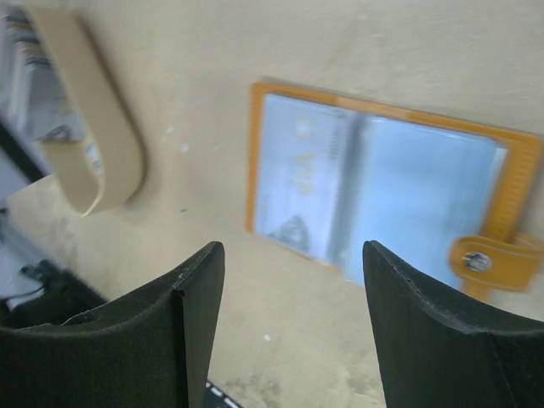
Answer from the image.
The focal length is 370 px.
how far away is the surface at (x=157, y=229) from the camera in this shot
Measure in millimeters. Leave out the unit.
357
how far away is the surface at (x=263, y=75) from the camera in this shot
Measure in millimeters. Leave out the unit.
231
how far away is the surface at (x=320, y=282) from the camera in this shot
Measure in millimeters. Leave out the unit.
242
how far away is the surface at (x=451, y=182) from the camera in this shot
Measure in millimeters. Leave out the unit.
164
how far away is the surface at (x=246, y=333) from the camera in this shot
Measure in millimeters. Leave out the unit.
309
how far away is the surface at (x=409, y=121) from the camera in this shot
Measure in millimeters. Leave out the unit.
176
